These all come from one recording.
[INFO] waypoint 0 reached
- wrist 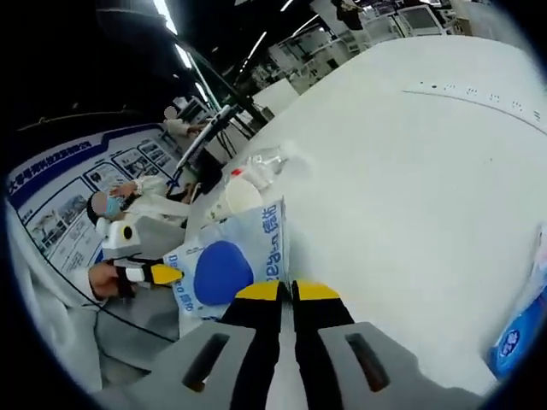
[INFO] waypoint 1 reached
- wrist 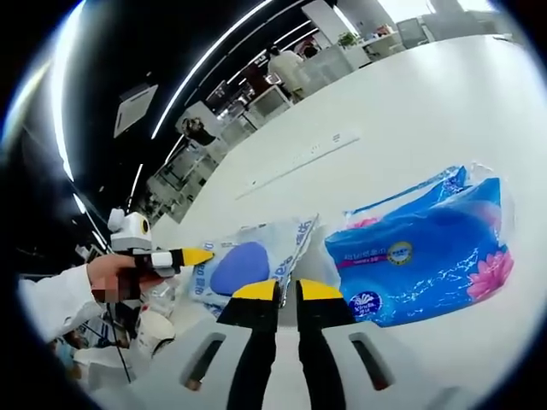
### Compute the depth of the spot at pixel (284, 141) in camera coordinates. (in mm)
471 millimeters

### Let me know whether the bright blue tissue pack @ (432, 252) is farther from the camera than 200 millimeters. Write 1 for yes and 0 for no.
0

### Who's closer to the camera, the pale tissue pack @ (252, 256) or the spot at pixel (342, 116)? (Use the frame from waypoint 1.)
the pale tissue pack @ (252, 256)

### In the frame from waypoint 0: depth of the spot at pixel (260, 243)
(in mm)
159 millimeters

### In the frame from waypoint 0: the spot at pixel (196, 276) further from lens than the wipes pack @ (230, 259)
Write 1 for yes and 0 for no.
1

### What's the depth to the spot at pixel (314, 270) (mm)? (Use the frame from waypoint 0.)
151 millimeters

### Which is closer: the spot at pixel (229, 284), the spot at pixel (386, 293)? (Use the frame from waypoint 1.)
the spot at pixel (386, 293)

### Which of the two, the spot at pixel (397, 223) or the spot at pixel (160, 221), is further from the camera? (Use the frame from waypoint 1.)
the spot at pixel (160, 221)

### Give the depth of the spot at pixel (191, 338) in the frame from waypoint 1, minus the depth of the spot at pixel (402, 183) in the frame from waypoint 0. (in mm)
-95 millimeters

